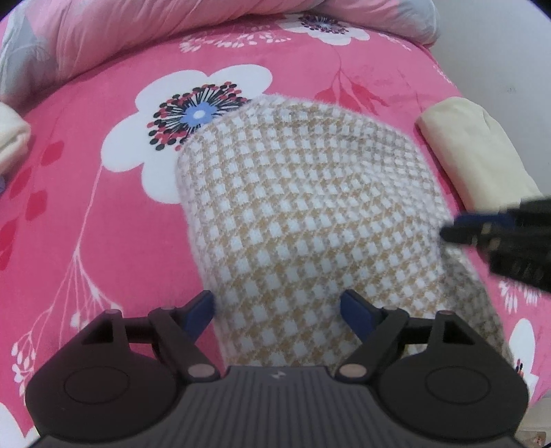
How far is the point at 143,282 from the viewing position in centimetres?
22.4

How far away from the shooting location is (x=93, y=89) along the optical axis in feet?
1.014

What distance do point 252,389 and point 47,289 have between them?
11.25 inches

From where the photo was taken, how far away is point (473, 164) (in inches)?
9.84

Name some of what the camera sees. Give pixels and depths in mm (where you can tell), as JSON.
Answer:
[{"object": "pink floral bedspread", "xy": [86, 214], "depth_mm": 240}, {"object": "folded cream garment", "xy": [475, 151], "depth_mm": 253}, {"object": "folded tan-and-white houndstooth garment", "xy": [310, 214]}]

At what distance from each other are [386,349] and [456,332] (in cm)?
3.1

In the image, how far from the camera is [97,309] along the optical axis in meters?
0.208

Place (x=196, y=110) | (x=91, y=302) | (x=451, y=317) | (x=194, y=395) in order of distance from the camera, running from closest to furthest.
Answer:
(x=194, y=395), (x=451, y=317), (x=91, y=302), (x=196, y=110)

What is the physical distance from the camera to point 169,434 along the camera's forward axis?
0.039 metres

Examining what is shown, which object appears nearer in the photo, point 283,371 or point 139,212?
point 283,371

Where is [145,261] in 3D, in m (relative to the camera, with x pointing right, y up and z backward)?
(-0.120, -0.019, -0.231)

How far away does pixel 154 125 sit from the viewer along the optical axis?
11.11 inches

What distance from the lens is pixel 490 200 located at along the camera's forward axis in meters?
0.229

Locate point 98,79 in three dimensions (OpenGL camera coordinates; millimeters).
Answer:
(-300, 279, -317)

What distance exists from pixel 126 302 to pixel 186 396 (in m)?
0.201

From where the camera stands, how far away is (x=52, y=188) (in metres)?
0.247

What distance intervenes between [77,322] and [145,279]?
0.091 metres

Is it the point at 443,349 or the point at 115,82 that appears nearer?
the point at 443,349
